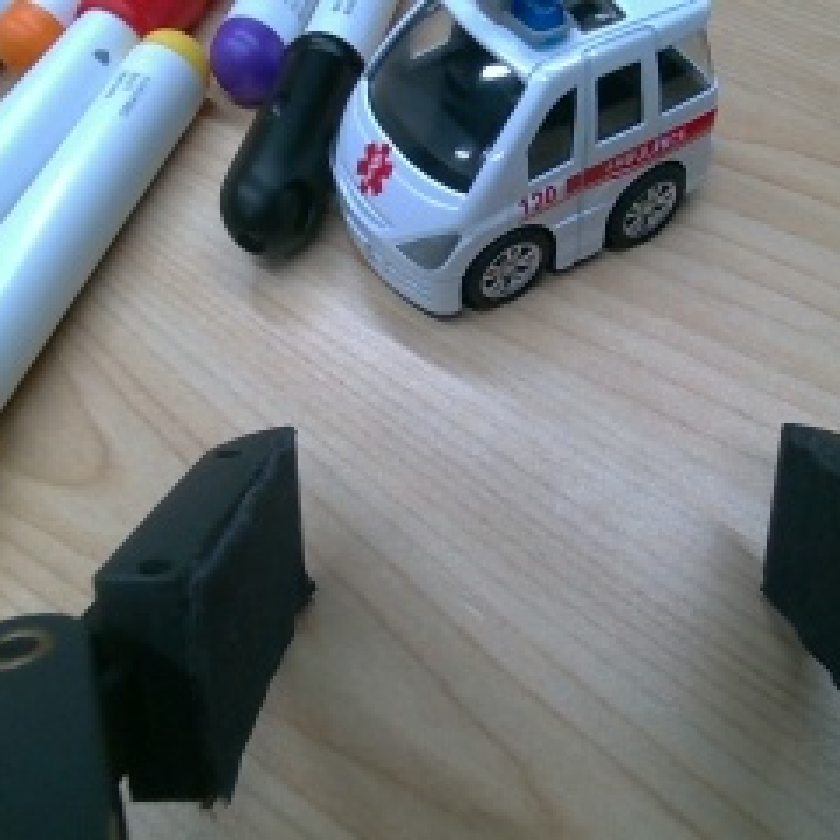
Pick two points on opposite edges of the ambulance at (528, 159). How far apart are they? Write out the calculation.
Real span: about 6.4 cm
Endpoints: (330, 159), (708, 159)
Apparent span = 708 - 330 = 378 px
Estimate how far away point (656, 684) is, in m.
0.100
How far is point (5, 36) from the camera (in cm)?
15.2
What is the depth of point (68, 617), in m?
0.061
